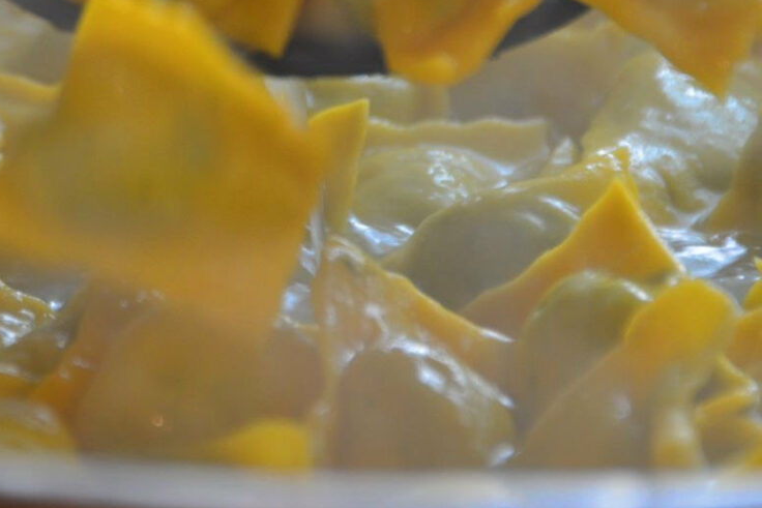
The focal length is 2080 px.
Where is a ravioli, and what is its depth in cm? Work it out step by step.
Location: (159, 167)
Opposite edges: (58, 100), (293, 256)
Span in pixels = √((293 - 58)² + (256 - 100)²) = 282 px
Real span ≈ 4.2 cm
Depth = focal length · real span / span in pixels = 2080 · 4.2 / 282 = 31.0 cm
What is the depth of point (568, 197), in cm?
40.7
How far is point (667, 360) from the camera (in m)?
0.329
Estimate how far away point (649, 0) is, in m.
0.343
